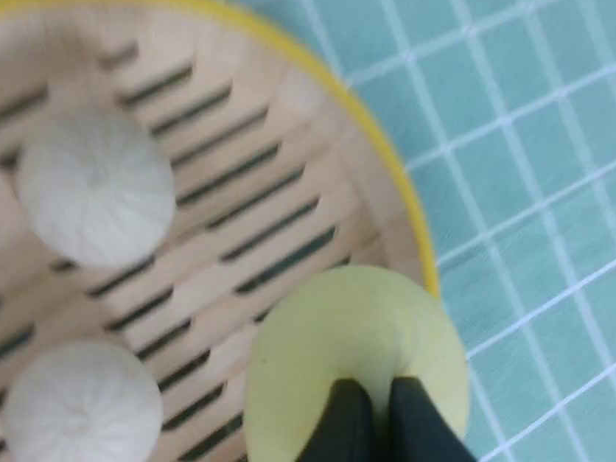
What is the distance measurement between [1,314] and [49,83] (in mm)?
82

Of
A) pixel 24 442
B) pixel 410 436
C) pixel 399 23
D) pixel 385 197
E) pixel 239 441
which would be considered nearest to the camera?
pixel 410 436

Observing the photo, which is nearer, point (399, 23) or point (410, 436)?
point (410, 436)

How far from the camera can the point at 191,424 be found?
24.8 centimetres

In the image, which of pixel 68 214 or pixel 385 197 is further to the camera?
pixel 385 197

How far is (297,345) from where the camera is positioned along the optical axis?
0.407ft

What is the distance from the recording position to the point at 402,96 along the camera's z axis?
1.053 feet

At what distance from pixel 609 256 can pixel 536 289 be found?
0.05 metres

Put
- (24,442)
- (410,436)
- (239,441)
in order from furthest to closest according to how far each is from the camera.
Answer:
(239,441) > (24,442) > (410,436)

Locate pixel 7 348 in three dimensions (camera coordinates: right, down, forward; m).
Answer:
(-0.103, 0.041, 0.236)

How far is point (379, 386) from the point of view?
11.0 centimetres

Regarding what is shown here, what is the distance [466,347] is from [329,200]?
0.10 metres

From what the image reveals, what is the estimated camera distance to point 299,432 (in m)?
0.12

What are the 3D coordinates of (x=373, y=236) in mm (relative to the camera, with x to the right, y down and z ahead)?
(28, 2, 278)

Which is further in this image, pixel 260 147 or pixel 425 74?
pixel 425 74

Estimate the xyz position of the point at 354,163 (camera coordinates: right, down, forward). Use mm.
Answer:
(19, -28, 278)

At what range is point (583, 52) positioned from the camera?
0.36 meters

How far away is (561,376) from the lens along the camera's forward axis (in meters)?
0.33

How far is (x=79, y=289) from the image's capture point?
243 mm

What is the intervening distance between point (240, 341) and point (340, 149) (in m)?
0.09

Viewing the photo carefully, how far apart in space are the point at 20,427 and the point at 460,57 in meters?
0.25

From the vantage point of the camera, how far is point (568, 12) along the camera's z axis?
0.36 meters
